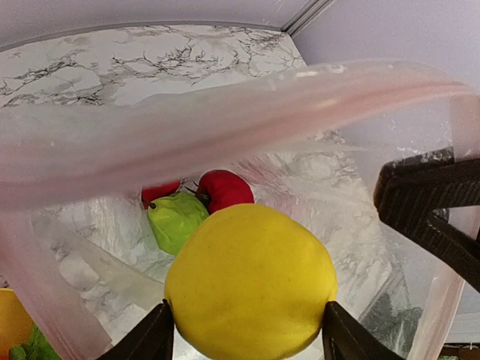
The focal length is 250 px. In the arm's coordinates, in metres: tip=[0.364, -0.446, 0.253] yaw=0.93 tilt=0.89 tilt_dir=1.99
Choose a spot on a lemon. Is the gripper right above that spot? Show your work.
Lemon: at (250, 284)
Where the gripper would land: (247, 316)
Gap right in the image ≈ -0.009 m
Gap up in the image ≈ 0.015 m
Image right, in the arm's axes = (cos(yaw), sin(yaw)) = (cos(0.93), sin(0.93)) = (0.598, 0.802)
Image up, in the arm's axes = (-sin(yaw), cos(yaw)) = (-0.802, 0.598)
Move = gap right × image right + gap up × image up = -0.009 × (0.598, 0.802) + 0.015 × (-0.802, 0.598) = (-0.017, 0.002) m
New position = tip + move = (0.364, -0.446) + (-0.017, 0.002) = (0.347, -0.444) m
Distance to move = √((-0.017)² + 0.002²) = 0.017 m
Lined up (within 0.02 m)? 0.017 < 0.02, so yes
